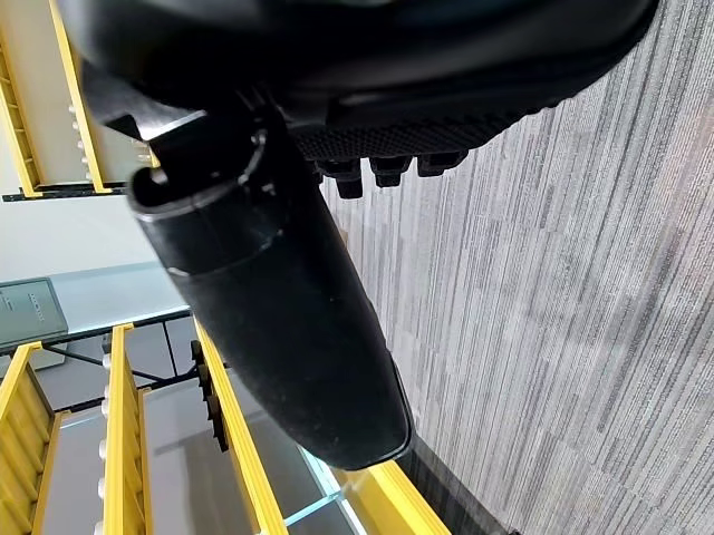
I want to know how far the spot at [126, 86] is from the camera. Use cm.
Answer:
5.3
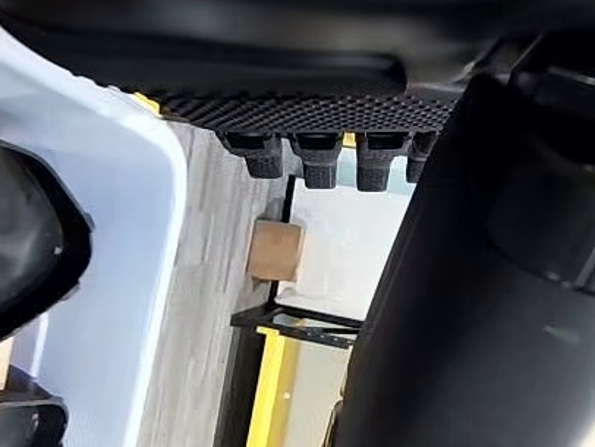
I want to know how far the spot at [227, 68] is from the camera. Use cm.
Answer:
6.2
